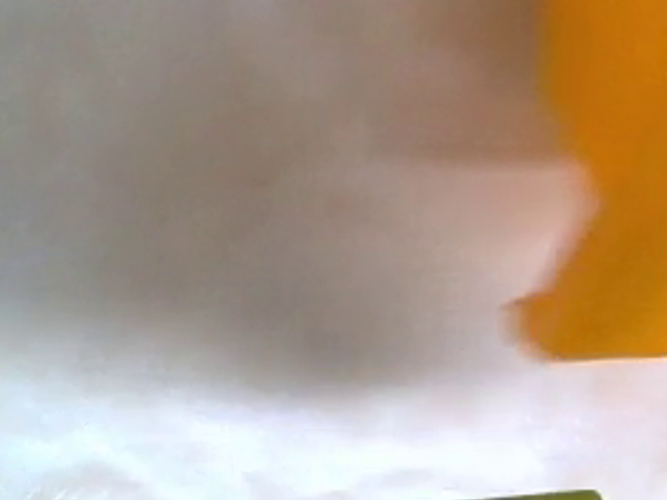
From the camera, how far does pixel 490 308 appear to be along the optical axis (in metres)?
0.14

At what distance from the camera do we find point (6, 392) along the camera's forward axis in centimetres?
13.1

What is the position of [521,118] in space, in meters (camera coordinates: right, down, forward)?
(0.025, -0.018, 0.132)

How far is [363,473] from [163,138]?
53mm

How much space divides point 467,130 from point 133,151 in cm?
4.2

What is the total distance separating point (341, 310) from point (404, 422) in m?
0.02

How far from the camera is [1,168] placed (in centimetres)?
12.5

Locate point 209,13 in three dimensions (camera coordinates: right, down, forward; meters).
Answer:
(-0.015, -0.029, 0.124)

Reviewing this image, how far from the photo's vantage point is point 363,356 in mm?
136

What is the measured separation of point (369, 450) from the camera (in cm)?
13.9

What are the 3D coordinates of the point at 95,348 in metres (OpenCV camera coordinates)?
(-0.030, 0.013, 0.131)

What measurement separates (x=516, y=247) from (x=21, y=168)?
6.4cm

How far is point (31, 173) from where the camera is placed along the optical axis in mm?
126

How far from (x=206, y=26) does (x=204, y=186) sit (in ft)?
0.06

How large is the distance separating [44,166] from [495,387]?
0.07 meters

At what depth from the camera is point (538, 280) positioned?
137 mm

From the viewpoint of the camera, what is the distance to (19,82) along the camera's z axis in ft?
0.41

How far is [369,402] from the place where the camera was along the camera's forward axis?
13.7cm
